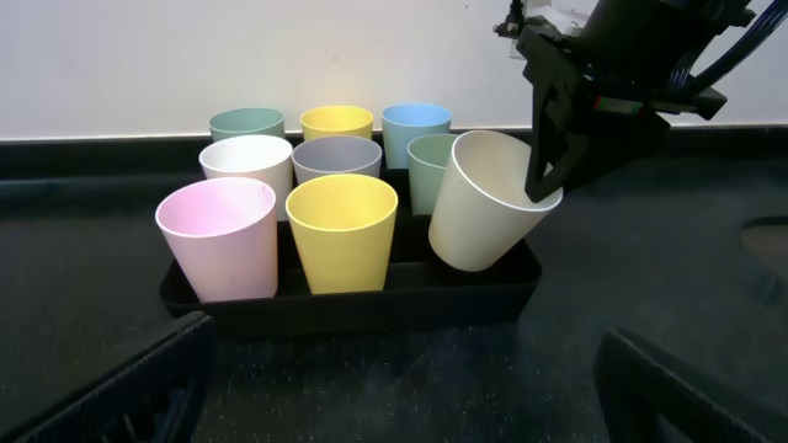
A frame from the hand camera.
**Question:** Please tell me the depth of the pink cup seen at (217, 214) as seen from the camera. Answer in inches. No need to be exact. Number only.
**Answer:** 11

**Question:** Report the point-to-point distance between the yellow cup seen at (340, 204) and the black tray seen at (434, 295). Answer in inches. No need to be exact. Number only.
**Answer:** 4

